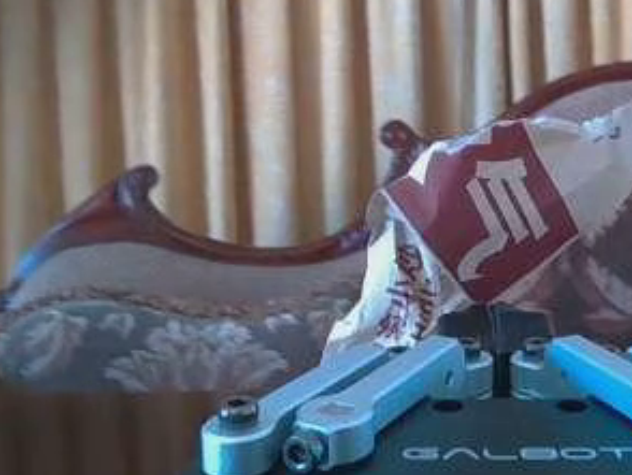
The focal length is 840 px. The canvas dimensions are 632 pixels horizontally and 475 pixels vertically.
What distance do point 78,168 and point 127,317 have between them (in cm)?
96.3

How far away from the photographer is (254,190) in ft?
7.92

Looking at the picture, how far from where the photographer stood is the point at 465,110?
2.25 metres

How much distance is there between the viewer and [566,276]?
1.48 meters

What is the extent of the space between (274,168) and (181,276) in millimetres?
632

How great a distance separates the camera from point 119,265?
1835 mm

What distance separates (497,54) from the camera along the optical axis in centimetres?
223.1

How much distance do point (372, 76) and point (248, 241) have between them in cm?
58.4

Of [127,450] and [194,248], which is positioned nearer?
[127,450]

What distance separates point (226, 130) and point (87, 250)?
2.126 ft

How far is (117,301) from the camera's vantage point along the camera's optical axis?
67.06 inches

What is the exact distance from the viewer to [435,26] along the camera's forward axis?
224.4 centimetres

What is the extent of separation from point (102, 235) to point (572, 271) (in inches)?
39.49

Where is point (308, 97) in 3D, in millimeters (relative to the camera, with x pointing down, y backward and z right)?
(-389, -2346, -19)

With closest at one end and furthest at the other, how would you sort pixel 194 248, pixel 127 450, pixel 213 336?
1. pixel 127 450
2. pixel 213 336
3. pixel 194 248

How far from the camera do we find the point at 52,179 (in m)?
2.53

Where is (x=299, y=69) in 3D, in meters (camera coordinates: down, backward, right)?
(-0.465, -2.334, -0.043)

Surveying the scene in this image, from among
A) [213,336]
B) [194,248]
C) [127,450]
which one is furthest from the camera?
[194,248]

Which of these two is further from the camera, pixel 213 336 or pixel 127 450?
pixel 213 336

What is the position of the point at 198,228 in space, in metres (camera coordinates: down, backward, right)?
(-0.029, -2.444, -0.318)

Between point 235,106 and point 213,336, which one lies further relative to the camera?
point 235,106

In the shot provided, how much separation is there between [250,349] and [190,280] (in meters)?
0.27

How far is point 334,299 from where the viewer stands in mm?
1645
